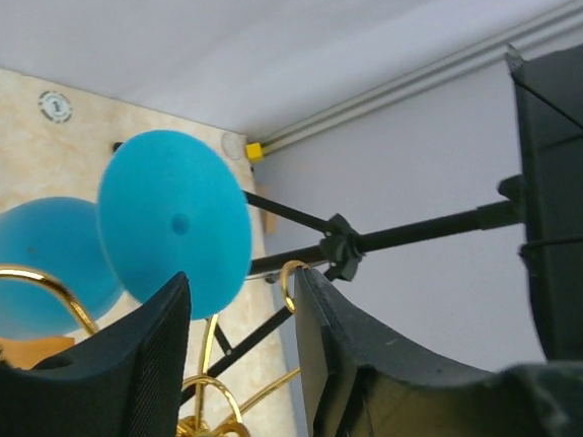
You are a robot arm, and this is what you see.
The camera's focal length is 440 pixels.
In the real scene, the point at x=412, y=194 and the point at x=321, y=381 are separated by 661 millimeters, point to point.
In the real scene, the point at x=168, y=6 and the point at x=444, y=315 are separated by 566 millimeters, point to point.
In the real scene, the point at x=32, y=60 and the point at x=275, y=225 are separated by 506 millimeters, point to point.
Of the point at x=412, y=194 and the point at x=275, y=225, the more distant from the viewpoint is the point at x=275, y=225.
